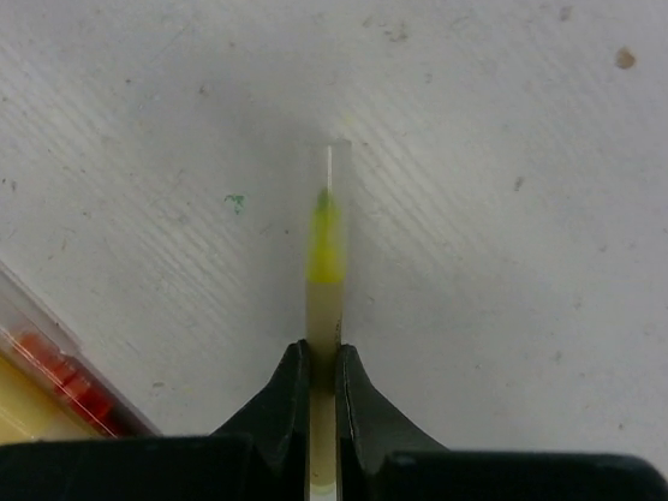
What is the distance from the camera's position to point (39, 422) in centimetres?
14.4

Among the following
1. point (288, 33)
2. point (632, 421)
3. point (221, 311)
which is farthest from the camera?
point (632, 421)

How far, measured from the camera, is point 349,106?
14.0 centimetres

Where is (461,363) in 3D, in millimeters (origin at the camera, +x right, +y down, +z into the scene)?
(45, 40, 168)

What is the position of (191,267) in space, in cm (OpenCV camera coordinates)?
(-4.5, 0.5, 14.9)

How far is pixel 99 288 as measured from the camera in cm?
14.9

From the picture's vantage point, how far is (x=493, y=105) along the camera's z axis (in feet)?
0.472

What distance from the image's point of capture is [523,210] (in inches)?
6.06

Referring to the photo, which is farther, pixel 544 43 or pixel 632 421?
pixel 632 421

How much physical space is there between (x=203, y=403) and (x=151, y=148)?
87mm

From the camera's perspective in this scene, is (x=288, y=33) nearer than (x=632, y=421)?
Yes

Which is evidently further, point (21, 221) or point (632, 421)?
point (632, 421)

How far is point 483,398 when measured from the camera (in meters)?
0.172

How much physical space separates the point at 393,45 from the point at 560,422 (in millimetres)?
149

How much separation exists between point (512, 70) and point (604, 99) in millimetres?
32

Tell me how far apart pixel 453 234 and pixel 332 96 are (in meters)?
0.058

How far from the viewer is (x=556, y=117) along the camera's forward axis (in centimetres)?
14.7

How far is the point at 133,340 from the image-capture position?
154mm

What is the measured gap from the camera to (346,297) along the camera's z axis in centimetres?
15.7

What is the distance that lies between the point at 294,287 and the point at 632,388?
0.134m

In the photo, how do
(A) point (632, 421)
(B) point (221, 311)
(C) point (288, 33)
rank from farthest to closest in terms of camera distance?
(A) point (632, 421) > (B) point (221, 311) > (C) point (288, 33)

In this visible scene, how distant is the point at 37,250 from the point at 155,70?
0.066m

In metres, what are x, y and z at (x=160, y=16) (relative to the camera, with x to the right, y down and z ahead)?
(-0.048, -0.064, 0.129)
